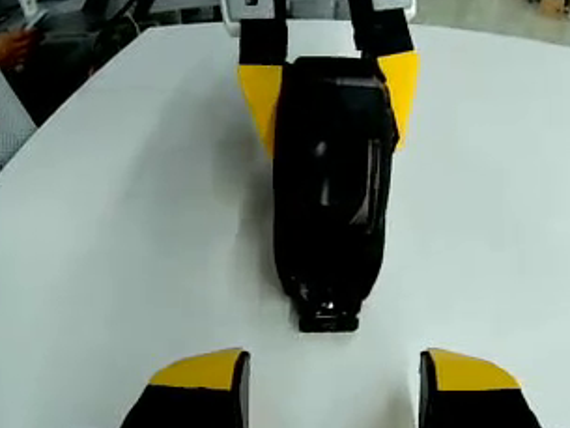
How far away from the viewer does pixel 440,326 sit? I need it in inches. Roughly 6.1in.
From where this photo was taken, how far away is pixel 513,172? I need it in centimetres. It's roughly 22.2cm from the lens.
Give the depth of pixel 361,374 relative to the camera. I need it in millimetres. It's about 142mm away.
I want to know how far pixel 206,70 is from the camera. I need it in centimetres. Looks like 35.2cm.
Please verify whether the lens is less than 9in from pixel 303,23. No
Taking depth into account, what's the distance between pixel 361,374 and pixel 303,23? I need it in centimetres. About 45.5cm, straight-line.
